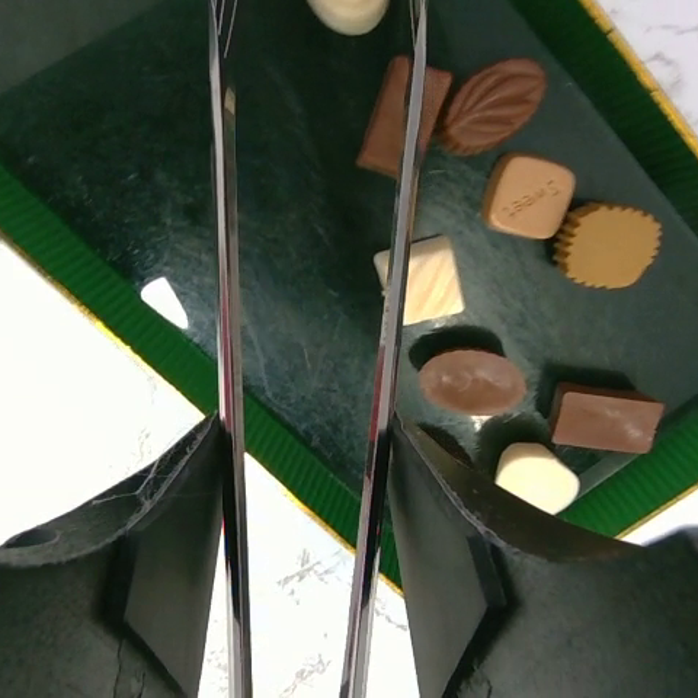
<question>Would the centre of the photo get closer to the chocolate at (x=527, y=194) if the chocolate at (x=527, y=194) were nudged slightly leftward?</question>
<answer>yes</answer>
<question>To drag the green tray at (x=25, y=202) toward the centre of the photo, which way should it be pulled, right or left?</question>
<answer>right</answer>
